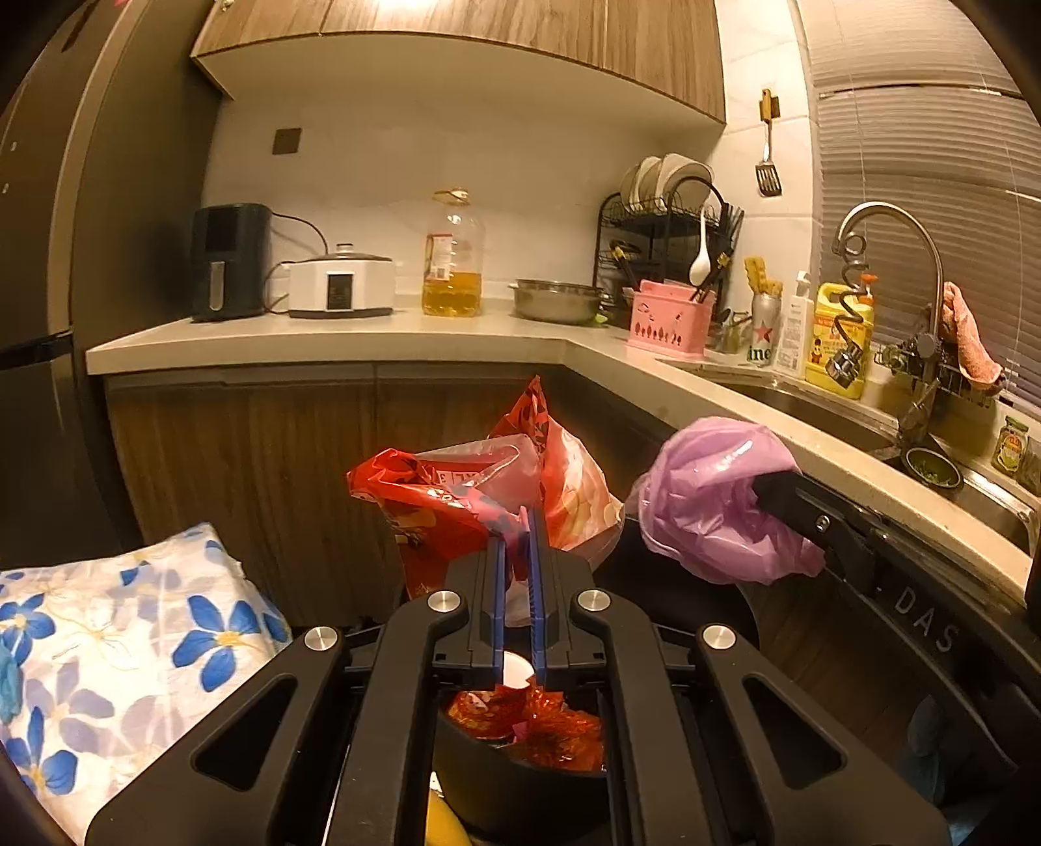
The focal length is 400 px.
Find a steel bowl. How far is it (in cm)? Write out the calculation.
Position in the image: (557, 300)
Edges: (514, 298), (598, 307)
Size in the image = √((598 - 514)² + (307 - 298)²) = 84 px
Real size ≈ 23.7 cm
Depth = focal length × real size / size in the image = 400 × 23.7 / 84 = 112.9 cm
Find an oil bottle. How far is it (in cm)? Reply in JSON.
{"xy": [453, 260], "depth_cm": 94.5}
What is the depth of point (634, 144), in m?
1.147
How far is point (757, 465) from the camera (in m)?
0.129
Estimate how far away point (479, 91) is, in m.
0.925
